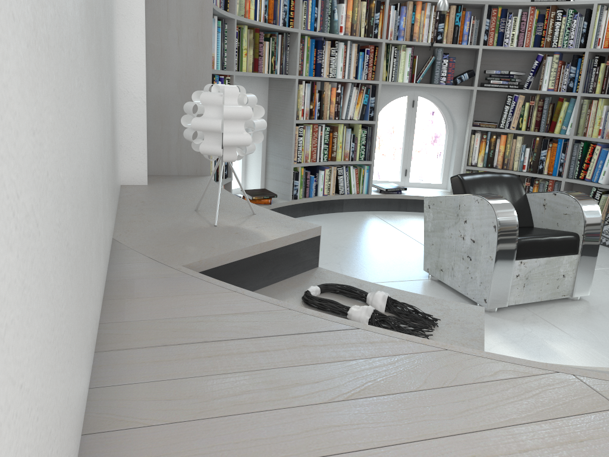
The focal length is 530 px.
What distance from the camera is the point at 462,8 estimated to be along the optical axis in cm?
496

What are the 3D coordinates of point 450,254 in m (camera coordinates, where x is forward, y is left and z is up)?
(3.33, -0.92, -0.27)

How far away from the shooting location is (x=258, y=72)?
14.0 feet

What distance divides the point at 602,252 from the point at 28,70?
4813 mm

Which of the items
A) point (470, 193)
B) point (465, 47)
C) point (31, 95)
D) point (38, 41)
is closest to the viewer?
point (31, 95)

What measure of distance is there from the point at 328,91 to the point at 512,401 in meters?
4.16

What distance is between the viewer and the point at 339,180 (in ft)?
16.9

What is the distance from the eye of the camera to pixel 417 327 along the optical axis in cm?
162

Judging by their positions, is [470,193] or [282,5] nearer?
[470,193]

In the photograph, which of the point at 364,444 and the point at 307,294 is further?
the point at 307,294

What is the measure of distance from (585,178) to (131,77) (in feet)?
13.4

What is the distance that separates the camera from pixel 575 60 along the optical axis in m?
4.72

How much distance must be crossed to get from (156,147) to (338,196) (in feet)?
8.37

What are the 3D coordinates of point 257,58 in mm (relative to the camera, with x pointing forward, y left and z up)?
(4199, 377, 1227)

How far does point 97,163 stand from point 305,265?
3.38 feet

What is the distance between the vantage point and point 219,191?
2038mm

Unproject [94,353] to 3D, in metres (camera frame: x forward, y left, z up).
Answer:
(1.07, 0.42, -0.28)

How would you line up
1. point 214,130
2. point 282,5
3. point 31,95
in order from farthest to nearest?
point 282,5, point 214,130, point 31,95

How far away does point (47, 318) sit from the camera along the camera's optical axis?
554mm

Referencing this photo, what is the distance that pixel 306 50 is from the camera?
4.65 metres

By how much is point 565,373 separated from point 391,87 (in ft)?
15.2

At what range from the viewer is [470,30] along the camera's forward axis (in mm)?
4975

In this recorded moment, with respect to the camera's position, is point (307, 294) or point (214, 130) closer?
point (307, 294)
